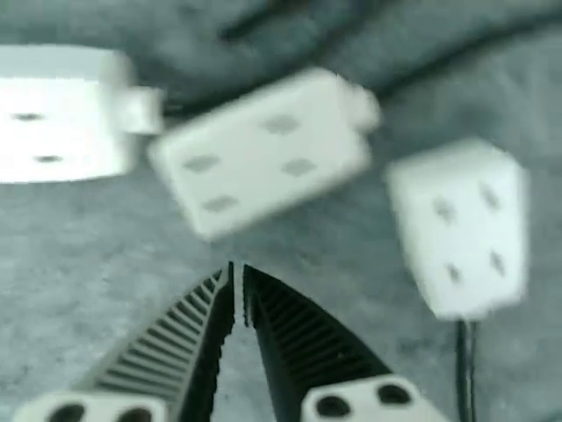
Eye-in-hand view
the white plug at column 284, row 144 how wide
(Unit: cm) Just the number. 3.0
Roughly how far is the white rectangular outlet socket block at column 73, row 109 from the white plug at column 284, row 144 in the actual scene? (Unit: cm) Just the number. 4.9
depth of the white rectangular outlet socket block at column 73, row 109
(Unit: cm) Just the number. 9.1
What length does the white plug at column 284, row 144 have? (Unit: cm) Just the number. 6.0
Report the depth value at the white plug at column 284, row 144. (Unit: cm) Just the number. 10.0
